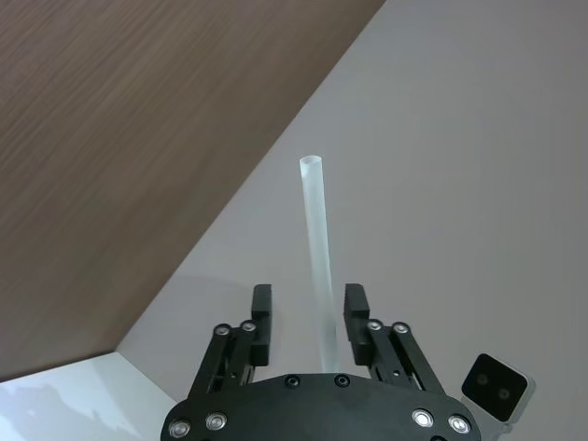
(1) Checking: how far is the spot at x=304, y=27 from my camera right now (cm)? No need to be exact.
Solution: 57 centimeters
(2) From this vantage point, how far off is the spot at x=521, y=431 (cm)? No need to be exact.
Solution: 60 centimeters
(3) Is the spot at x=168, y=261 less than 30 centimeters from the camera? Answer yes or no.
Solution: no
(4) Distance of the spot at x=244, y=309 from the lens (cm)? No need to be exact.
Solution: 70 centimeters
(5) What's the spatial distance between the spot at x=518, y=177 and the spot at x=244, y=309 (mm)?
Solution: 565 millimeters
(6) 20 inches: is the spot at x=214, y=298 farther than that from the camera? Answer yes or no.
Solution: yes
